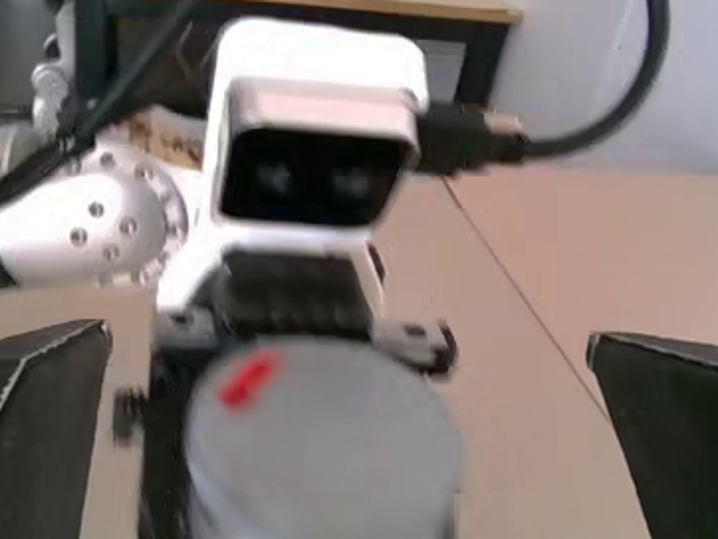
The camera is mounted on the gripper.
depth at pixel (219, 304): 6.9 in
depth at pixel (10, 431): 2.7 in
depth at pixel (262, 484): 4.5 in
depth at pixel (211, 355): 6.7 in
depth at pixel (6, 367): 2.9 in
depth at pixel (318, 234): 7.3 in
